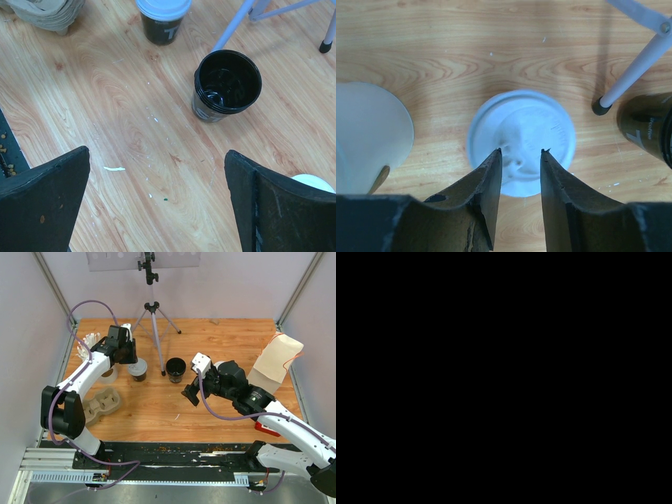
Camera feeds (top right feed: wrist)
**Question:** Project the fingertip-to-lid located at (522, 131) vector onto the approach axis: how long is it? A rough figure will do.
**Answer:** Approximately 25mm.

**Question:** Is the pointing axis of your fingers within 20mm of the lid located at (522, 131)?
**Answer:** Yes.

